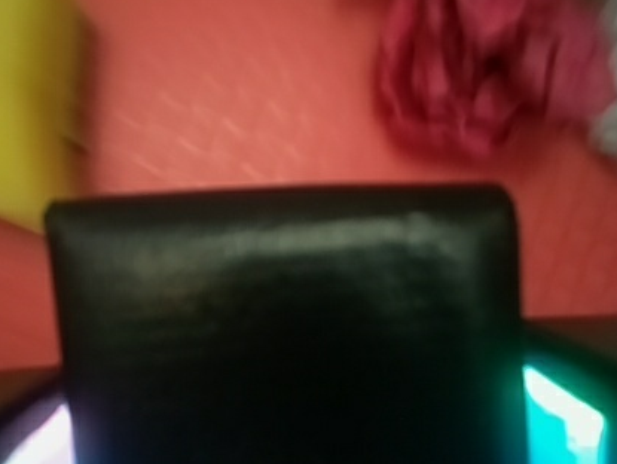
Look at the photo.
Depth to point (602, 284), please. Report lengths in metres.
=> Measured from the camera, point (602, 284) is 0.127 meters away.
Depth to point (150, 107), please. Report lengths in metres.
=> Measured from the camera, point (150, 107) is 0.120 meters away.
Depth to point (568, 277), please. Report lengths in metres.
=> Measured from the camera, point (568, 277) is 0.126 meters away.
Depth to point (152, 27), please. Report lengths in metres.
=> Measured from the camera, point (152, 27) is 0.120 meters away.
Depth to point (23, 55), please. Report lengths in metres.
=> Measured from the camera, point (23, 55) is 0.091 meters away.
